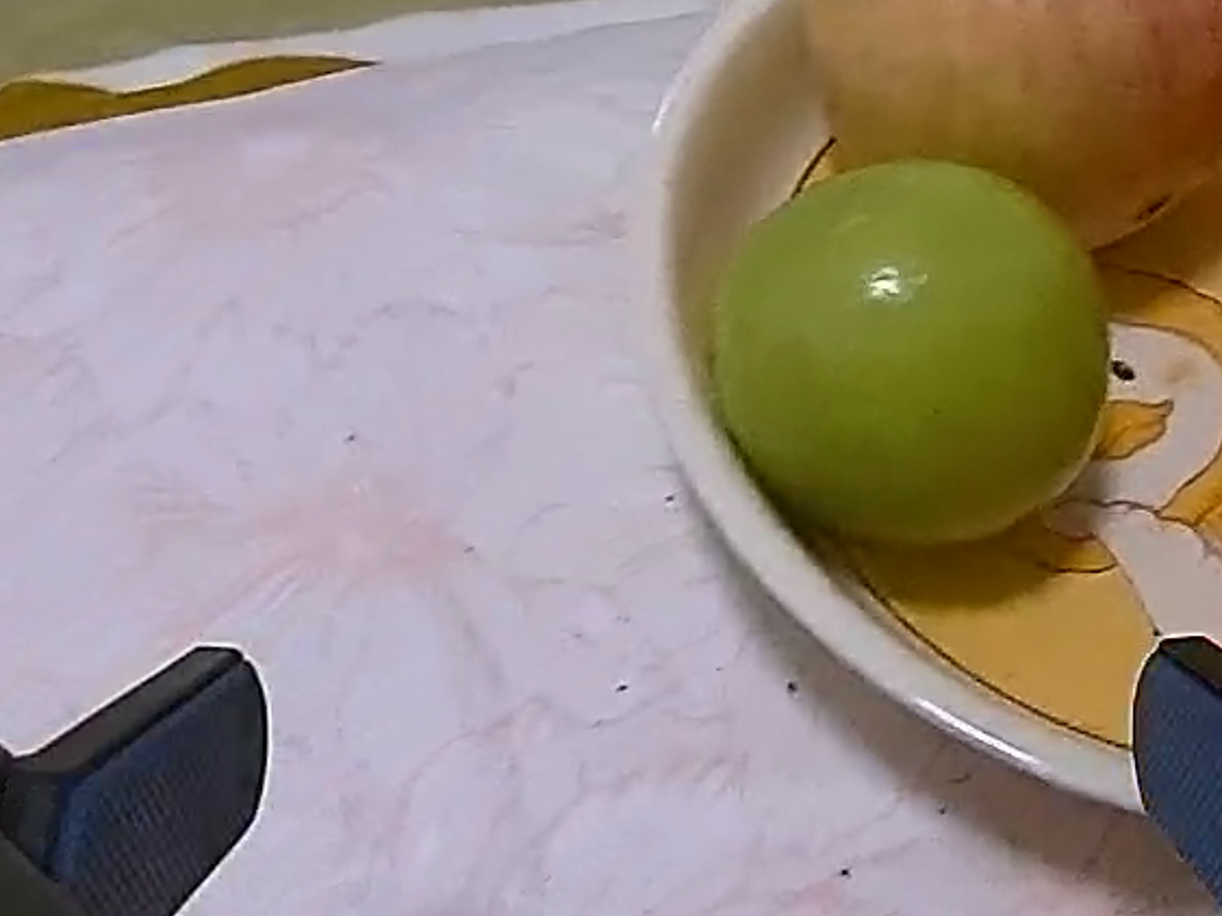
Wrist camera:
Check this for me: is the green fruit at (x=912, y=337) narrower than 4.1 centimetres? Write 1 for yes and 0 for no.
Answer:
0
With the wrist camera held in place, toward which side should the green fruit at (x=912, y=337) be moved to centre it horizontally in the image?
Answer:
left
